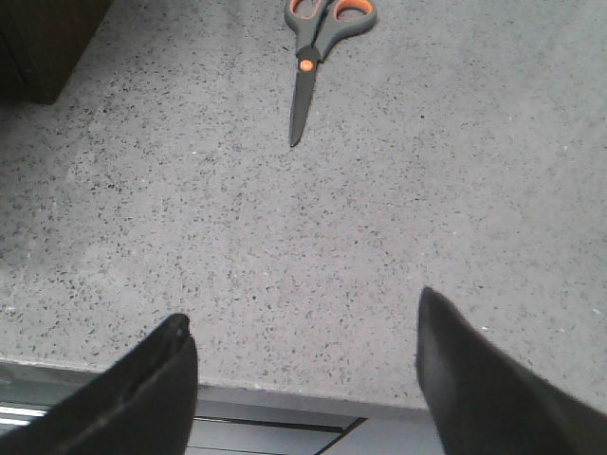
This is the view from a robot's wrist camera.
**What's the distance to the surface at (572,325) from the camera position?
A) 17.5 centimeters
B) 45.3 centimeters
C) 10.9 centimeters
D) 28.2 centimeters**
D

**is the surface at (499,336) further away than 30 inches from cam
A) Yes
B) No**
B

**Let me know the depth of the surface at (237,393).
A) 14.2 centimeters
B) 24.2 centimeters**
B

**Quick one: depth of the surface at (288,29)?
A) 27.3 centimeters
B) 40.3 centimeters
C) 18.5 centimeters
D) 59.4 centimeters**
B

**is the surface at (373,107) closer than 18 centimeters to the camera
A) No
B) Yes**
A

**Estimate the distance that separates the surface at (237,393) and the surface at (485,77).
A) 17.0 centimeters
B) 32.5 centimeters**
B

